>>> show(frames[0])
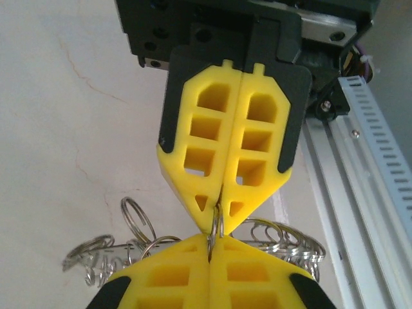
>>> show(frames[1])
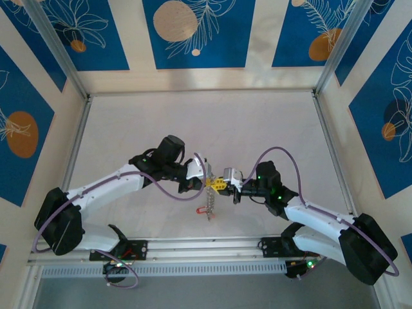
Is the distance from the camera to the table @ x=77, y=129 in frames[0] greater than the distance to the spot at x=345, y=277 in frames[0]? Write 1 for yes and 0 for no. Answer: 1
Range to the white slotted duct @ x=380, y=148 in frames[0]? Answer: Roughly 31.7 cm.
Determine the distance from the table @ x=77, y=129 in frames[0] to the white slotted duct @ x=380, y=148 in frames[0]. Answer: Around 37.7 cm.
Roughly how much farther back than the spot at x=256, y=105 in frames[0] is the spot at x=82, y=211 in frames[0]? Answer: About 16.2 cm.
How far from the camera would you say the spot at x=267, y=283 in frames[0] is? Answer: Depth: 6.2 cm.
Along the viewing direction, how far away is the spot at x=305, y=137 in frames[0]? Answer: I'd say 32.1 cm.
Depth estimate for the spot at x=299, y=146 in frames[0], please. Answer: It's about 31.5 cm away.
